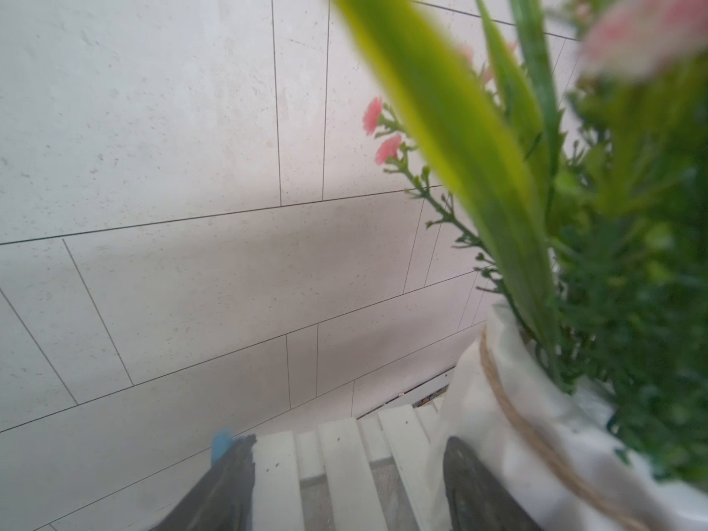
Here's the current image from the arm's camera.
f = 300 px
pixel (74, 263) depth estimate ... 183 mm
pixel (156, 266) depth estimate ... 207 mm
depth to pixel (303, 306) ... 290 mm
